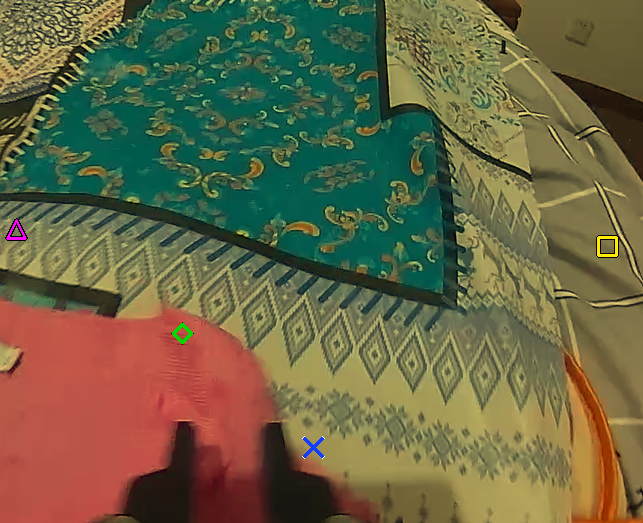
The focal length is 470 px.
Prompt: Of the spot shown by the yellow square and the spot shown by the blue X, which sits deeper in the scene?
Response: The spot shown by the yellow square is further.

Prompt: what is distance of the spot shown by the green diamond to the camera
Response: It's about 7 inches away.

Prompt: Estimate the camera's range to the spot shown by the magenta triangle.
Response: The depth is 7 inches.

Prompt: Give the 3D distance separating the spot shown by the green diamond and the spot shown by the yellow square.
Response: I get 11 inches.

